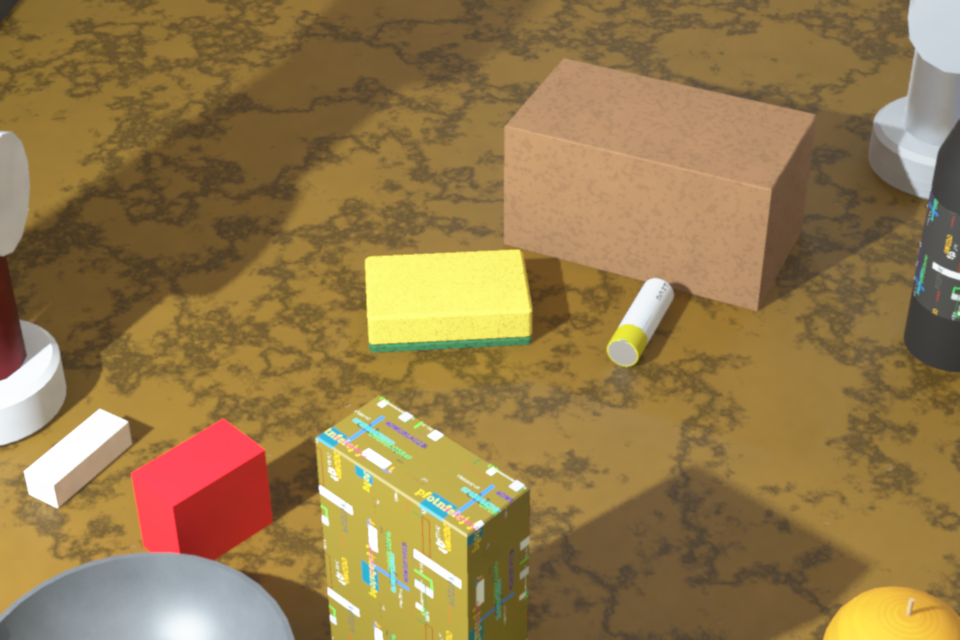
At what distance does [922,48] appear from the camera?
3.876 feet

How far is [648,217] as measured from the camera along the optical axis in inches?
44.75

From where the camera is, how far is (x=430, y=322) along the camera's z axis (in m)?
1.097

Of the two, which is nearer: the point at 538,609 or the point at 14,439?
the point at 538,609

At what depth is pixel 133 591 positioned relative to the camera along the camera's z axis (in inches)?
35.82

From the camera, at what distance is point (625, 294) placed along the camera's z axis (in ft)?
3.799

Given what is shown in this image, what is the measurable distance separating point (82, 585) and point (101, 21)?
2.263 feet

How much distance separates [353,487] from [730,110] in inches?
18.78

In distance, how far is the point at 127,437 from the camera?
103.5cm

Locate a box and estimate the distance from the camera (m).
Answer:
(657, 181), 1.117 m

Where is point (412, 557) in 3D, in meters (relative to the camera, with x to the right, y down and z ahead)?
(-0.031, 0.108, 0.790)

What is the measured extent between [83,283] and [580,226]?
336mm

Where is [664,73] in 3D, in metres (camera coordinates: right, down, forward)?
(0.147, -0.197, 1.389)

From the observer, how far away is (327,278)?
46.19 inches

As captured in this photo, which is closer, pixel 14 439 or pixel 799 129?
pixel 14 439

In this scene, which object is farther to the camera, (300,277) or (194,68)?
(194,68)

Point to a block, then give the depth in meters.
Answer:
(78, 458), 1.004 meters

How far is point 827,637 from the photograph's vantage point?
2.818 ft

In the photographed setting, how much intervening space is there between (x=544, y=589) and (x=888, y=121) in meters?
0.502
